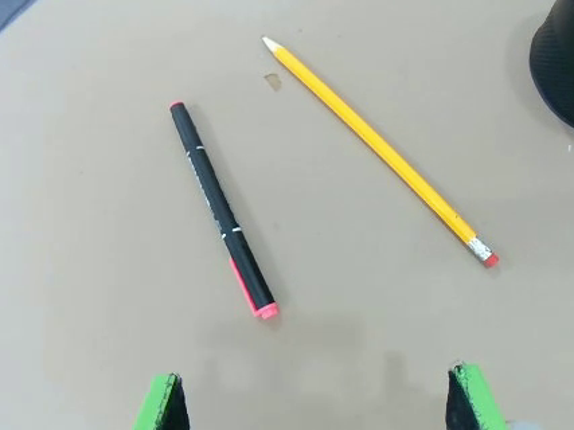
Give the depth of pixel 390,67 relative to the camera. (in centimeters) No need to be exact.
Answer:
26
How far is pixel 339,245 from pixel 23,371 in centimeters? No need to be exact.
Answer:
22
distance camera pixel 120,122
(in centimeters) No need to be exact.
Answer:
29
